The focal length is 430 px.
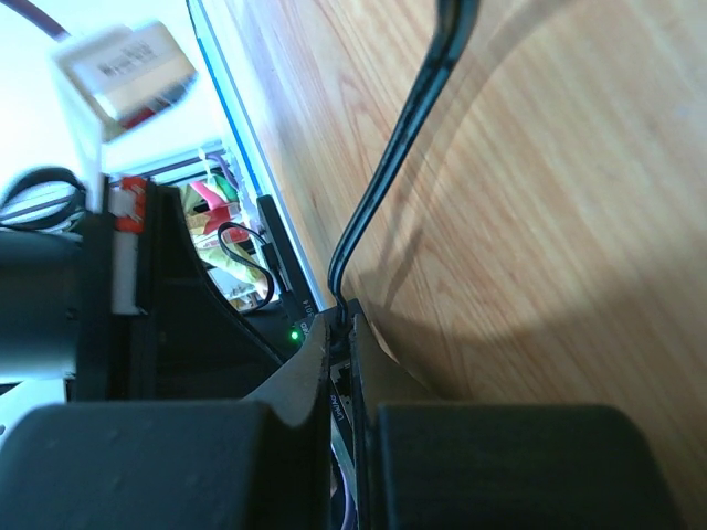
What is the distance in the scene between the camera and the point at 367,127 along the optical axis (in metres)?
0.09

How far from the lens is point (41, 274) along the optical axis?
0.14 meters

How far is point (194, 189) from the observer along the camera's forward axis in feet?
2.45

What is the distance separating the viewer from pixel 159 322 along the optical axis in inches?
6.45

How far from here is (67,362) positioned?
0.496 ft

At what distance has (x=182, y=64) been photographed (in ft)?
0.53

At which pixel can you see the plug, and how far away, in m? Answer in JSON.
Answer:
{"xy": [340, 337], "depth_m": 0.135}

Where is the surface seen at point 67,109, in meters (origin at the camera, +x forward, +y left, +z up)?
(0.148, 0.098, 0.054)

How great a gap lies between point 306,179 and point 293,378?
102 mm

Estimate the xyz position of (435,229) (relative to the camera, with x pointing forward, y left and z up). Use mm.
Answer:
(77, -16, 6)

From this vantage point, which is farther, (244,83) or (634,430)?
(244,83)

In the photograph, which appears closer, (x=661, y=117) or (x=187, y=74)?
(x=661, y=117)

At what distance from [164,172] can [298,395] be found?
566mm

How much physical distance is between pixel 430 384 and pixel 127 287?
0.356 ft

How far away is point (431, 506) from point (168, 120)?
21.94 inches

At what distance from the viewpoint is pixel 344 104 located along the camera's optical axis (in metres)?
0.10

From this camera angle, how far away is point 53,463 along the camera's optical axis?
0.102 ft

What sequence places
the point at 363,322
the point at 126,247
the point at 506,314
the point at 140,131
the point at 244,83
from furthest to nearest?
the point at 140,131 > the point at 244,83 > the point at 126,247 > the point at 363,322 > the point at 506,314
